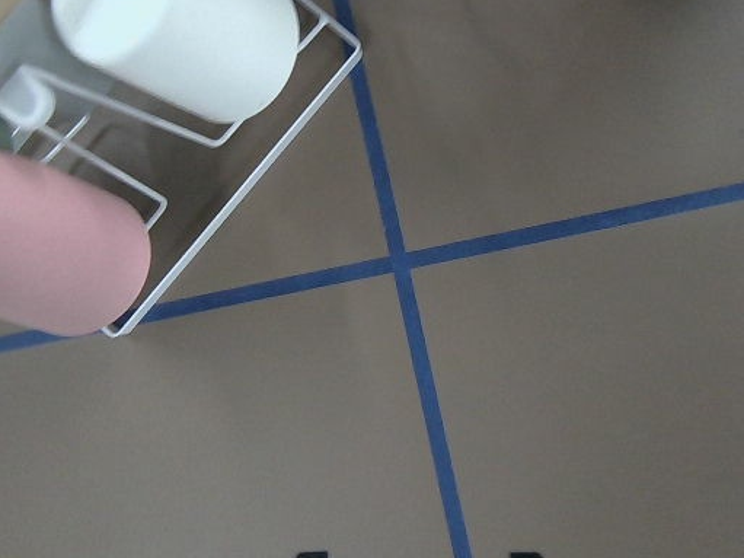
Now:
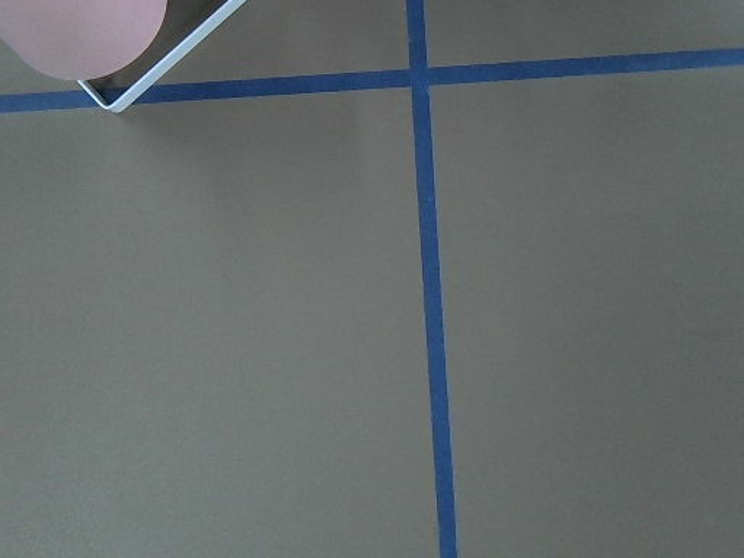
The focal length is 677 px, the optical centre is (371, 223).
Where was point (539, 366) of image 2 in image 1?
[560, 533]
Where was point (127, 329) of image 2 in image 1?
[157, 542]
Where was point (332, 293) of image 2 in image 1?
[346, 483]
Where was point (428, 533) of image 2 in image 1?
out of view
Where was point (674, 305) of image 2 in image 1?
[687, 454]
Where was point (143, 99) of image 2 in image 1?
[146, 320]
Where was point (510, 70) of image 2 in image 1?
[485, 244]
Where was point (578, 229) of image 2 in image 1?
[577, 390]
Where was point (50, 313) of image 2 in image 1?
[84, 534]
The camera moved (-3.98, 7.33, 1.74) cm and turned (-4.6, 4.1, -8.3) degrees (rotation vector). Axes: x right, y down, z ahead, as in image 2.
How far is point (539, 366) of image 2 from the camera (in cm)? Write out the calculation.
Same point in image 1: (560, 533)
Lens distortion: small
Corrected for the turn = (560, 533) rotated by (4.6, -4.1, 8.3) degrees = (463, 485)
Shift in y = 485 - 366 = 119 px
Pixels from centre = 485 - 223 = 262 px
Depth = (focal length × move down - pixels from centre × move ahead) / shift = (677 × 7.33 - 262 × 1.74) / 119 = (4962.41 - 455.88) / 119 = 4506.53 / 119 = 37.9 cm
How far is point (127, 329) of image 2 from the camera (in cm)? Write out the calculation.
Same point in image 1: (157, 542)
Lens distortion: small
Corrected for the turn = (157, 542) rotated by (4.6, -4.1, 8.3) degrees = (70, 449)
Shift in y = 449 - 329 = 120 px
Pixels from centre = 449 - 223 = 226 px
Depth = (focal length × move down - pixels from centre × move ahead) / shift = (677 × 7.33 - 226 × 1.74) / 120 = (4962.41 - 393.24) / 120 = 4569.17 / 120 = 38.1 cm
